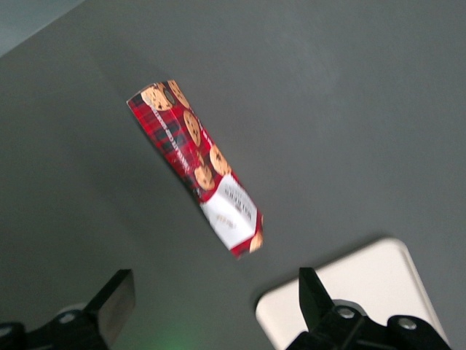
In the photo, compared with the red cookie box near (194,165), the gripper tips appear lower.
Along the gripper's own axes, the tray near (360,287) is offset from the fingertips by 229 millimetres right, 185 millimetres down and 290 millimetres forward.
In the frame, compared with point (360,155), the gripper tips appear lower.
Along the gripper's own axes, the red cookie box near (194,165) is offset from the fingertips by 35 millimetres left, 39 millimetres up and 183 millimetres forward.
